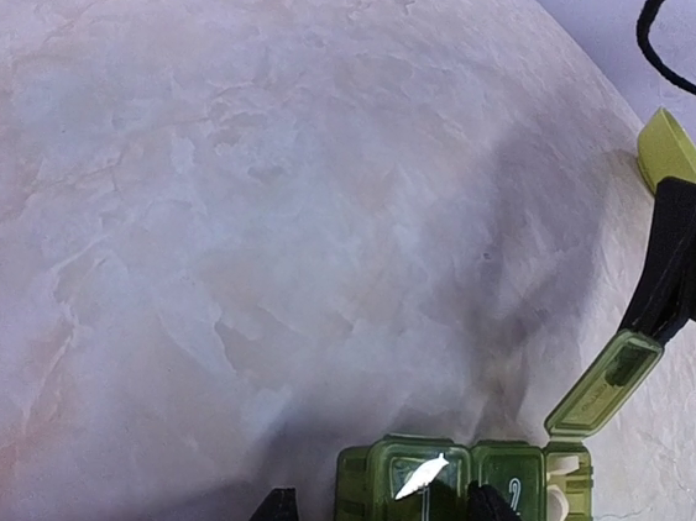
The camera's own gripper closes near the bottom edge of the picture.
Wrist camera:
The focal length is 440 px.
How far above or below the gripper's pointing line is the green translucent day-labelled pill box @ column 403, row 484 in the wrist camera image? 0.9 centimetres up
Looking at this photo, what's the depth of the green translucent day-labelled pill box @ column 403, row 484? 8.9 centimetres
Lateral shift needed to align the end effector with the green translucent day-labelled pill box @ column 403, row 484? 0.5 centimetres to the right
